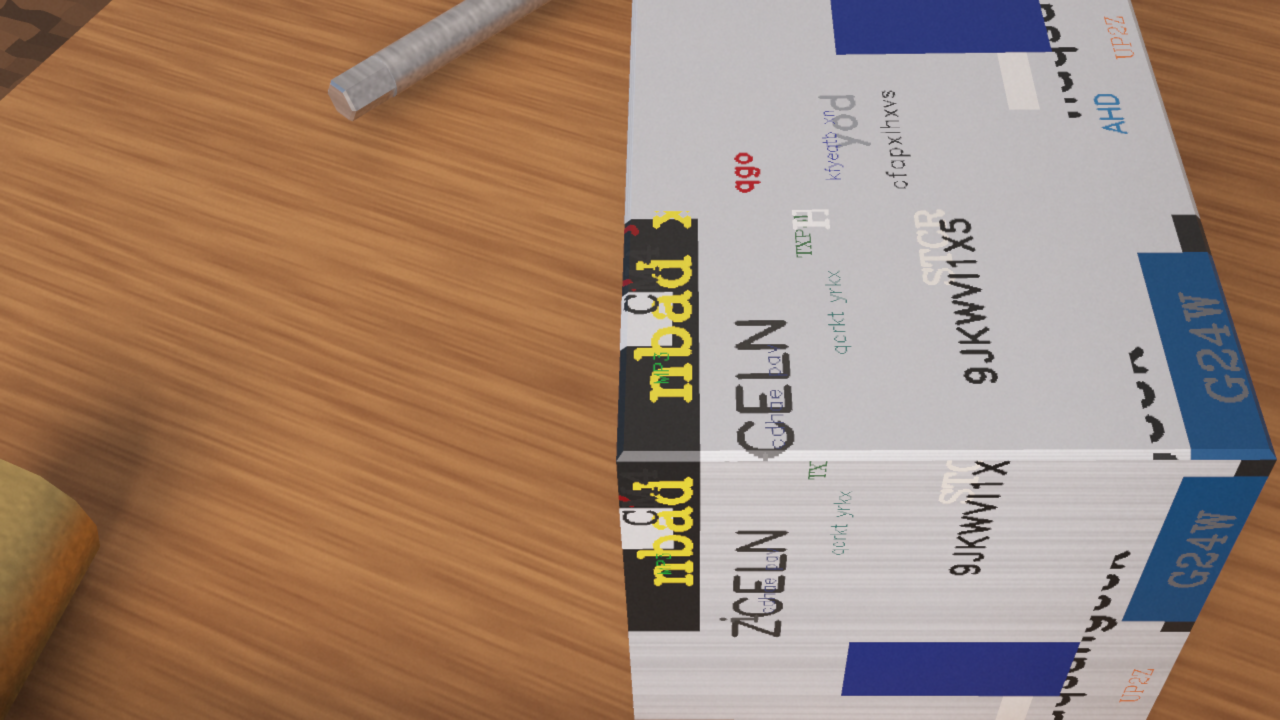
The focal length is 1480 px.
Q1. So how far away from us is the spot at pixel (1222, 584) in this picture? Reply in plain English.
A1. The spot at pixel (1222, 584) sits about 8.4 inches away.

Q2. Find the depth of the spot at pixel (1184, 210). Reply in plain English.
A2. About 6.9 inches.

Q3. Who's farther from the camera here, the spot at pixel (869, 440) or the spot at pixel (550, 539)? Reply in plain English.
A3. the spot at pixel (550, 539)

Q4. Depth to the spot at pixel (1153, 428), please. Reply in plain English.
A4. Its depth is about 6.1 inches.

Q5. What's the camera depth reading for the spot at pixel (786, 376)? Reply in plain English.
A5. Its depth is about 6.4 inches.

